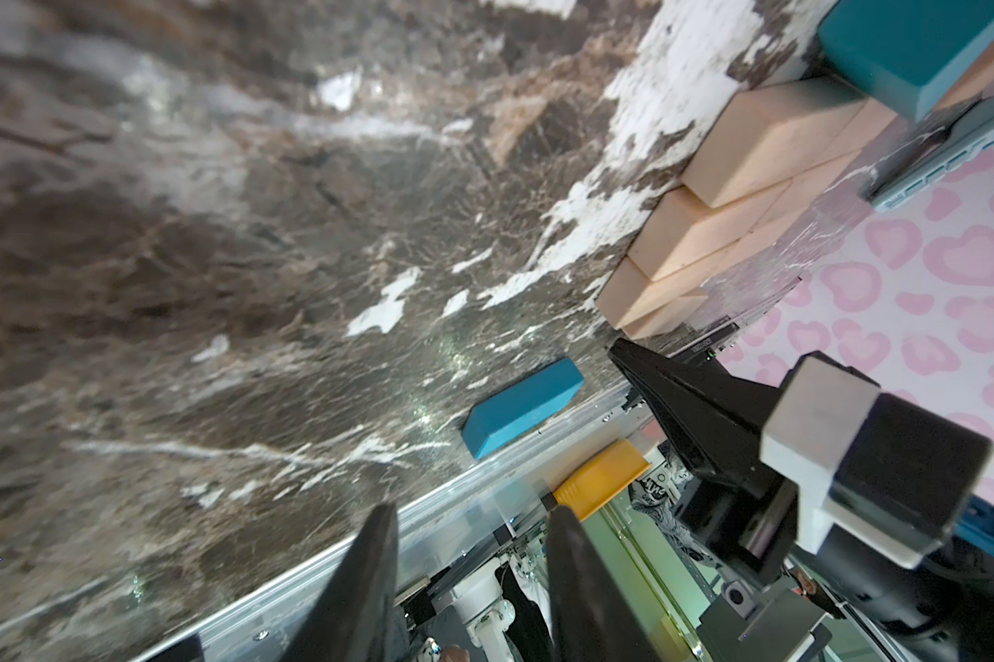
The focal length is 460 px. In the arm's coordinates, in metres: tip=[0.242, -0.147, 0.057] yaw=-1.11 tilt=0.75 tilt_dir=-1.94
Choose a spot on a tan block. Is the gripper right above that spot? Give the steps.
Tan block: at (771, 134)
Spot straight below the gripper: (375, 345)
Offset right in the picture ≈ 0.117 m
Offset up in the picture ≈ 0.022 m
Picture right, in the arm's axes = (cos(yaw), sin(yaw)) = (cos(-1.11), sin(-1.11)) = (0.445, -0.896)
Picture up, in the arm's axes = (-sin(yaw), cos(yaw)) = (0.896, 0.445)
Move = offset right × picture right + offset up × picture up = 0.117 × (0.445, -0.896) + 0.022 × (0.896, 0.445) = (0.072, -0.095) m
Goal = tip + move = (0.242, -0.147) + (0.072, -0.095) = (0.314, -0.242) m
Distance to move = √(0.072² + (-0.095)²) = 0.119 m
Lined up (within 0.02 m)? 0.119 ≥ 0.02, so no
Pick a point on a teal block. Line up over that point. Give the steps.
Teal block: at (518, 408)
Spot straight below the gripper: (375, 345)
Offset right in the picture ≈ 0.047 m
Offset up in the picture ≈ -0.099 m
Picture right, in the arm's axes = (cos(yaw), sin(yaw)) = (cos(-1.11), sin(-1.11)) = (0.445, -0.896)
Picture up, in the arm's axes = (-sin(yaw), cos(yaw)) = (0.896, 0.445)
Move = offset right × picture right + offset up × picture up = 0.047 × (0.445, -0.896) + (-0.099) × (0.896, 0.445) = (-0.068, -0.086) m
Goal = tip + move = (0.242, -0.147) + (-0.068, -0.086) = (0.174, -0.233) m
Distance to move = √((-0.068)² + (-0.086)²) = 0.110 m
Lined up already (within 0.02 m)? 0.110 ≥ 0.02, so no
